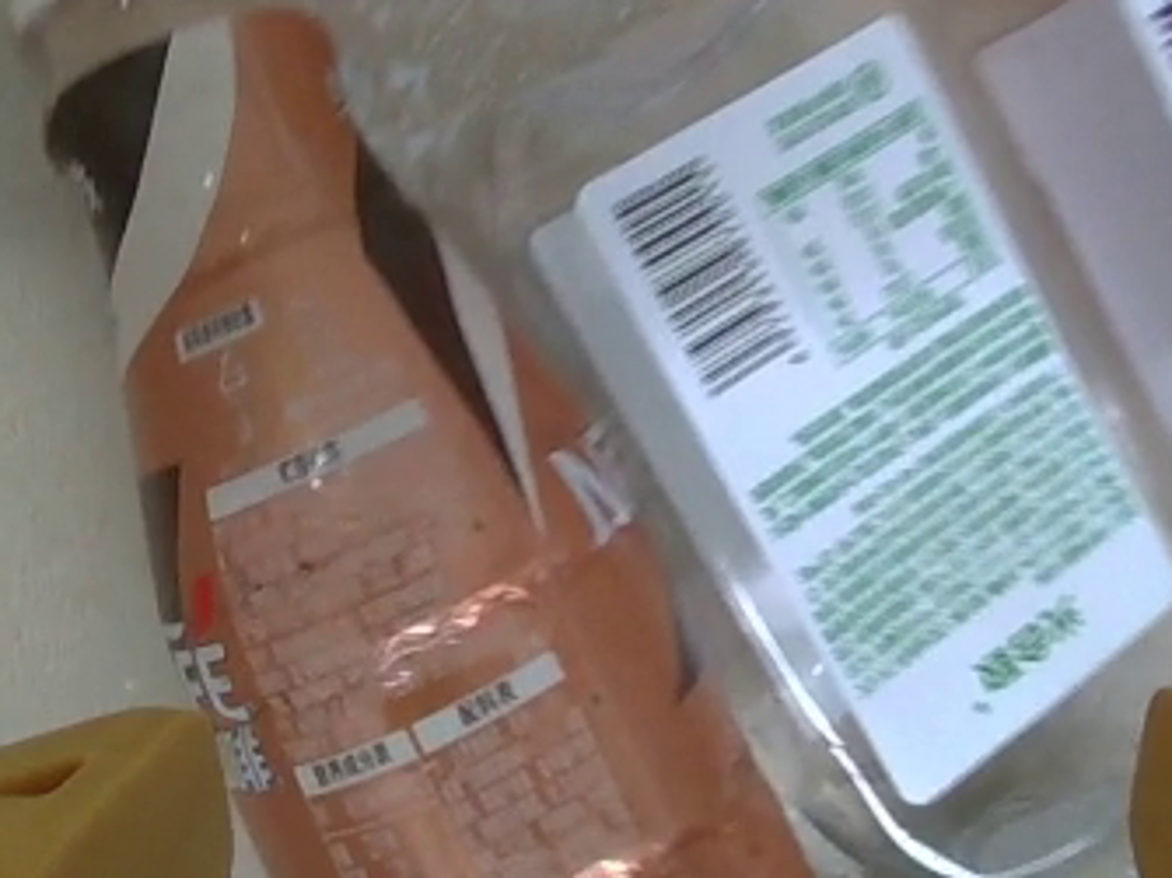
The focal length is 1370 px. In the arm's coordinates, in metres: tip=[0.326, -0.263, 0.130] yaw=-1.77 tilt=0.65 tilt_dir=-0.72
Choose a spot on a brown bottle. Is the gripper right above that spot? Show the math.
Brown bottle: at (428, 725)
Spot straight below the gripper: (481, 625)
Offset right in the image ≈ -0.005 m
Offset up in the image ≈ -0.010 m
Image right, in the arm's axes = (cos(yaw), sin(yaw)) = (cos(-1.77), sin(-1.77)) = (-0.198, -0.980)
Image up, in the arm's axes = (-sin(yaw), cos(yaw)) = (0.980, -0.198)
Move = offset right × image right + offset up × image up = -0.005 × (-0.198, -0.980) + (-0.010) × (0.980, -0.198) = (-0.009, 0.007) m
Goal = tip + move = (0.326, -0.263) + (-0.009, 0.007) = (0.317, -0.256) m
Distance to move = √((-0.009)² + 0.007²) = 0.011 m
Lined up (within 0.02 m)? 0.011 < 0.02, so yes
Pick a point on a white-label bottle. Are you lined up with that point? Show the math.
White-label bottle: at (865, 445)
Spot straight below the gripper: (481, 625)
Offset right in the image ≈ 0.053 m
Offset up in the image ≈ 0.019 m
Image right, in the arm's axes = (cos(yaw), sin(yaw)) = (cos(-1.77), sin(-1.77)) = (-0.198, -0.980)
Image up, in the arm's axes = (-sin(yaw), cos(yaw)) = (0.980, -0.198)
Move = offset right × image right + offset up × image up = 0.053 × (-0.198, -0.980) + 0.019 × (0.980, -0.198) = (0.008, -0.056) m
Goal = tip + move = (0.326, -0.263) + (0.008, -0.056) = (0.334, -0.319) m
Distance to move = √(0.008² + (-0.056)²) = 0.057 m
Lined up (within 0.02 m)? 0.057 ≥ 0.02, so no
